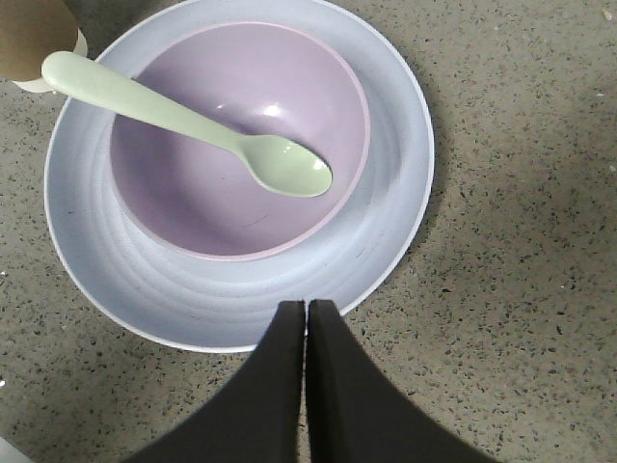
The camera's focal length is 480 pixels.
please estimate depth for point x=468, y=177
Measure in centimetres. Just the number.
28
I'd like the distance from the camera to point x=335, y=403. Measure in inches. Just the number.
3
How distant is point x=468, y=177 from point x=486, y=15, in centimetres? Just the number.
12
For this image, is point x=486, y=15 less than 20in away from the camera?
Yes.
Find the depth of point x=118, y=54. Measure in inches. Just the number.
12
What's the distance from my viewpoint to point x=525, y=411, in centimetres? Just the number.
23
